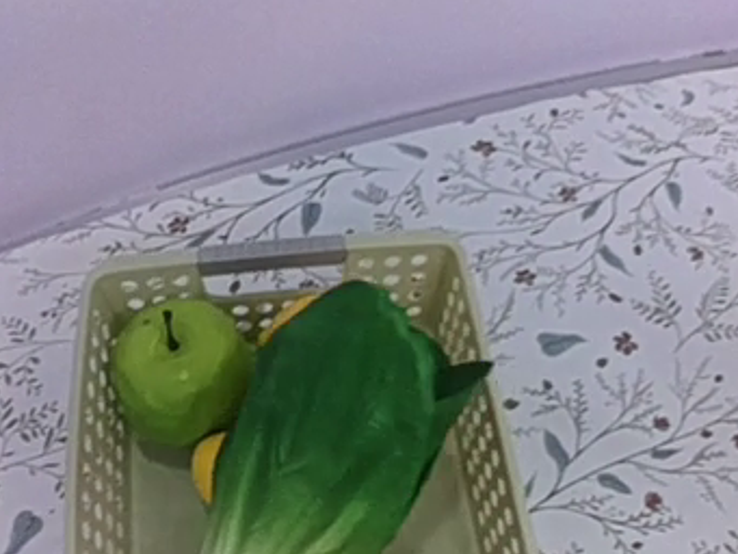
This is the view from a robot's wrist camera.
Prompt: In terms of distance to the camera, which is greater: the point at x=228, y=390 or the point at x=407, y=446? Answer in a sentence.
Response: Between the point at x=228, y=390 and the point at x=407, y=446, the one lying at greater depth is the point at x=228, y=390.

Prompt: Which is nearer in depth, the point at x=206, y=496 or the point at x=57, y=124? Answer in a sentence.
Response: The nearer to the camera, of the point at x=206, y=496 and the point at x=57, y=124, is the point at x=206, y=496.

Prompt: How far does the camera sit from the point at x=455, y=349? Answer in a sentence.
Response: The point at x=455, y=349 is at a depth of 392 mm.

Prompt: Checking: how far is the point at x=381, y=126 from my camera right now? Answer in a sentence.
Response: From the lens, the point at x=381, y=126 is about 576 mm away.

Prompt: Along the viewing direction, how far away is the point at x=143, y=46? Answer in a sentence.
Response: The point at x=143, y=46 sits 451 mm from the camera.

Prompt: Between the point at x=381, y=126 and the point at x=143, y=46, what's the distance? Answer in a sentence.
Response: distance from the point at x=381, y=126 to the point at x=143, y=46 is roughly 203 mm

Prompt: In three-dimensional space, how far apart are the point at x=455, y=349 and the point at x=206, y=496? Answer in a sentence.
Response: Taking depth into account, the point at x=455, y=349 and the point at x=206, y=496 are 152 mm apart.

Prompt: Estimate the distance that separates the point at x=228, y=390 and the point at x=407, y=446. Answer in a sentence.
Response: distance from the point at x=228, y=390 to the point at x=407, y=446 is roughly 126 mm

